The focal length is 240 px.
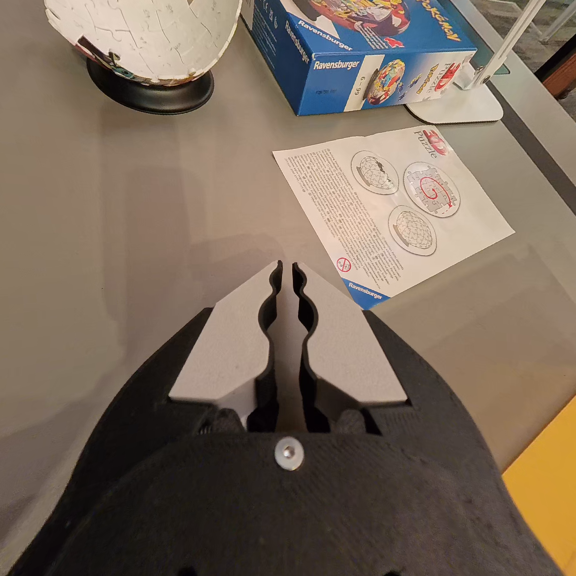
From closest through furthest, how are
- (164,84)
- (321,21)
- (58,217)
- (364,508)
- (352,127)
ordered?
1. (364,508)
2. (58,217)
3. (164,84)
4. (321,21)
5. (352,127)

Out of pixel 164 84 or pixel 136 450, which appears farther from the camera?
pixel 164 84

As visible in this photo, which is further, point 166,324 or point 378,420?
point 166,324

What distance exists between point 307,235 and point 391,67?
180 millimetres

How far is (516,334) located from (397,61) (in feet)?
0.849

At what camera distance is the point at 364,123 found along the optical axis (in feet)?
0.809

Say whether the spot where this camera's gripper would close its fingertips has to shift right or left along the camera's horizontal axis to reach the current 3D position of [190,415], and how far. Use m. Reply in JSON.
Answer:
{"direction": "left", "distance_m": 0.025}

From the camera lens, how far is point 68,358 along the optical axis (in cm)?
12.3

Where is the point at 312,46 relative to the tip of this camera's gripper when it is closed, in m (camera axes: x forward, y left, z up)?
(0.030, -0.018, 0.168)

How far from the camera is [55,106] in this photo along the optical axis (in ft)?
0.546

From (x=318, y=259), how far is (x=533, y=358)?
19.7 centimetres

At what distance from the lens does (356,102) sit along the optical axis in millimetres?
235

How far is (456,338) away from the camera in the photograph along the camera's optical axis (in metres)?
0.187

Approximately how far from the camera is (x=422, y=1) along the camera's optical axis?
24.7 centimetres

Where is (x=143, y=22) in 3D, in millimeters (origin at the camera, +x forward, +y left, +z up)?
(193, 115, 211)

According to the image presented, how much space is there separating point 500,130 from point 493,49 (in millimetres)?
211

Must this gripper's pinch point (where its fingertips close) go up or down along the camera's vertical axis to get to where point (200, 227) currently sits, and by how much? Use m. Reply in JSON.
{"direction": "up", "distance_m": 0.026}

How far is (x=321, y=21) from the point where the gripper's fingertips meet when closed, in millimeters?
207

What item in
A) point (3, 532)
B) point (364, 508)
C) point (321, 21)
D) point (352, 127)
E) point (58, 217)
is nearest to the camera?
point (364, 508)

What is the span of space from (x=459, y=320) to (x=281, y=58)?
27.1 centimetres

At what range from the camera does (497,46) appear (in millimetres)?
402

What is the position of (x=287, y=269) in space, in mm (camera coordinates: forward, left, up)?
(171, 1, 13)

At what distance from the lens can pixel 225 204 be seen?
176 mm

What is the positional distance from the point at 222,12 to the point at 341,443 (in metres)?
0.279

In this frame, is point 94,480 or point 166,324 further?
point 166,324

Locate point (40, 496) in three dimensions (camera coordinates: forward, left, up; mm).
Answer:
(104, 107, -90)

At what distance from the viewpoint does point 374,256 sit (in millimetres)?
194
